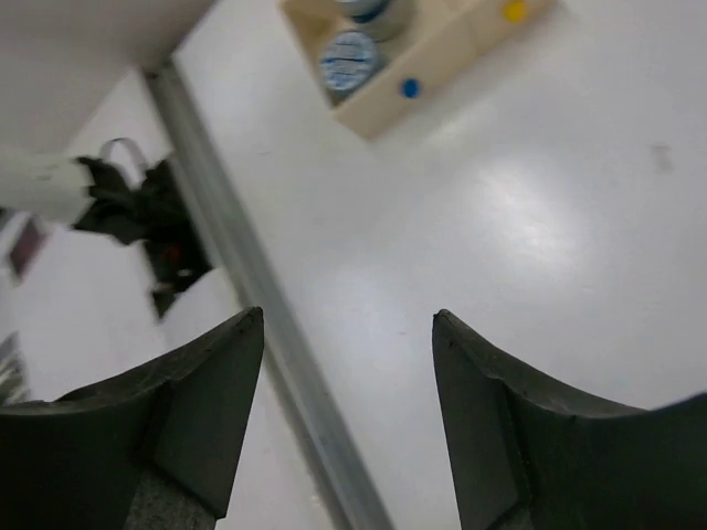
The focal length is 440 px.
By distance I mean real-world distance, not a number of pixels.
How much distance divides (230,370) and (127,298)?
64.7 cm

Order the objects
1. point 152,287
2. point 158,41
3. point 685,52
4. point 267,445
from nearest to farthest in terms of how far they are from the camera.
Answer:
point 685,52
point 267,445
point 152,287
point 158,41

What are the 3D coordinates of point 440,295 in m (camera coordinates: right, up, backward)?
(0.077, -0.033, -0.433)

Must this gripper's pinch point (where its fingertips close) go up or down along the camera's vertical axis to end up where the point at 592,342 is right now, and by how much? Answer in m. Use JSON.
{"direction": "down", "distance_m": 0.049}

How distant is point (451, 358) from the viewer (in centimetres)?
11.3

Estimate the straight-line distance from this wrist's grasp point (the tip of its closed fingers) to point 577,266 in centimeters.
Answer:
29.8

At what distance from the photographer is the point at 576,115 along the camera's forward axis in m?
0.389

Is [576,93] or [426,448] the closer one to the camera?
[576,93]

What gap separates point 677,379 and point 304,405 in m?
0.361

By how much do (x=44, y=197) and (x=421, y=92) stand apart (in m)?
0.402

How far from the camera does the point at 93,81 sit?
0.693 meters

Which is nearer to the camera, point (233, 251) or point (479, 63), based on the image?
point (479, 63)

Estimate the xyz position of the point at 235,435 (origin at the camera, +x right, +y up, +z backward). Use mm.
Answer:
(-34, -47, -117)

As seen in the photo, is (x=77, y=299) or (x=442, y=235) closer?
(x=442, y=235)

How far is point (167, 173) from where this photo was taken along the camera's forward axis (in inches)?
24.88

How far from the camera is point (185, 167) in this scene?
2.084 ft

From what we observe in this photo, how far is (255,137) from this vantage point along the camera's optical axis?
0.576 metres

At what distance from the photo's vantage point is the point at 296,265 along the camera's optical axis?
0.522 metres

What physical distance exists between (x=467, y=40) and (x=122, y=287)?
0.604 meters

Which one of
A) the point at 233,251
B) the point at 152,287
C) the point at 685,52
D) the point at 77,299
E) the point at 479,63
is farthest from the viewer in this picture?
the point at 77,299

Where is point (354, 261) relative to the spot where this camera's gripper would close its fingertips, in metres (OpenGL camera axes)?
(-0.004, 0.020, -0.335)

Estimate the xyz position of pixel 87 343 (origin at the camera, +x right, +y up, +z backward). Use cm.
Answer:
(-45.4, -13.5, -70.7)

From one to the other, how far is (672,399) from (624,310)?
7.4cm

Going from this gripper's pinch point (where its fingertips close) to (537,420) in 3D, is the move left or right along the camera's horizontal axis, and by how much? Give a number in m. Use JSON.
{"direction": "right", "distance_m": 0.029}

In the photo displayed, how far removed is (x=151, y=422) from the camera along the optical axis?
71 mm

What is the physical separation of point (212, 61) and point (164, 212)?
240 mm

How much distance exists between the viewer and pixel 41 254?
0.805m
